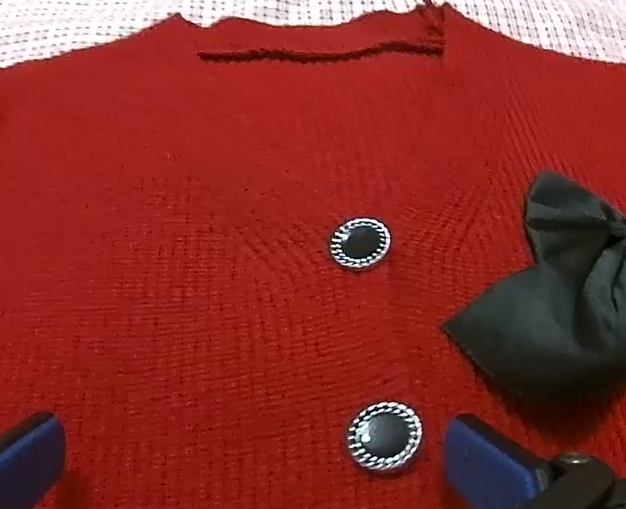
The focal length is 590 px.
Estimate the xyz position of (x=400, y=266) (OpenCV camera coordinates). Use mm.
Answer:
(30, 4, 200)

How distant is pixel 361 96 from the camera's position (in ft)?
0.867

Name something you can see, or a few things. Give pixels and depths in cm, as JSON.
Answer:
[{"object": "sweater", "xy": [175, 258], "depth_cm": 20.2}]

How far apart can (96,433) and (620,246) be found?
0.638 feet

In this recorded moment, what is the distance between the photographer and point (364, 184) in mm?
227

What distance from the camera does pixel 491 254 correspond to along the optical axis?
206 mm

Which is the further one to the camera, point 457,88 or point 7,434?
point 457,88

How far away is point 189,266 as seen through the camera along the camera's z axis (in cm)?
20.1

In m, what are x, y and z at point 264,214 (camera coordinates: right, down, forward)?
(-0.018, -0.015, 0.218)

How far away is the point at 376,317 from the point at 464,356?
3.1cm

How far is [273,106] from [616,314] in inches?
6.53

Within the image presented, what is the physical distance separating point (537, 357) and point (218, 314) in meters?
0.103

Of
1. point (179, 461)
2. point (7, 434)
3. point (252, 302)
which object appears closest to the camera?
point (7, 434)

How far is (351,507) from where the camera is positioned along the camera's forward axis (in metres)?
0.151

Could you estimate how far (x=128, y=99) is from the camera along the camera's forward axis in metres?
0.254

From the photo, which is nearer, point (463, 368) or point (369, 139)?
point (463, 368)

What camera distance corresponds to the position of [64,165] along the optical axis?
0.746 ft

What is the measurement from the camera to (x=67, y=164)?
0.227m
